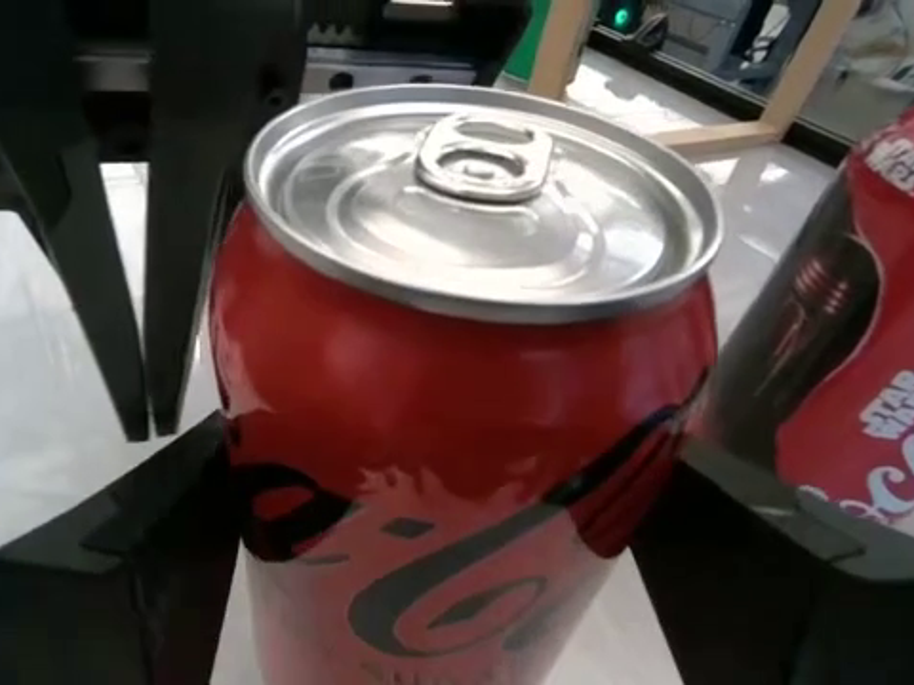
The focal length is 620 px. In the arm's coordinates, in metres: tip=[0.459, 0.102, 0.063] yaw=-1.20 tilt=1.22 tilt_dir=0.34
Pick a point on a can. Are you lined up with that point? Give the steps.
Can: pixel (461, 297)
Spot straight below the gripper: (440, 447)
Gap right in the picture ≈ -0.006 m, ignoring height (the point only appears right of the landing spot because of the viewpoint)
Gap up in the picture ≈ -0.021 m, ignoring height (the point only appears above the landing spot because of the viewpoint)
Picture right, in the arm's axes = (cos(yaw), sin(yaw)) = (cos(-1.20), sin(-1.20)) = (0.362, -0.932)
Picture up, in the arm's axes = (-sin(yaw), cos(yaw)) = (0.932, 0.362)
Move = gap right × picture right + gap up × picture up = -0.006 × (0.362, -0.932) + (-0.021) × (0.932, 0.362) = (-0.022, -0.002) m
Goal = tip + move = (0.459, 0.102) + (-0.022, -0.002) = (0.437, 0.100) m
Distance to move = √((-0.022)² + (-0.002)²) = 0.022 m
Lined up (within 0.02 m)? 0.022 ≥ 0.02, so no
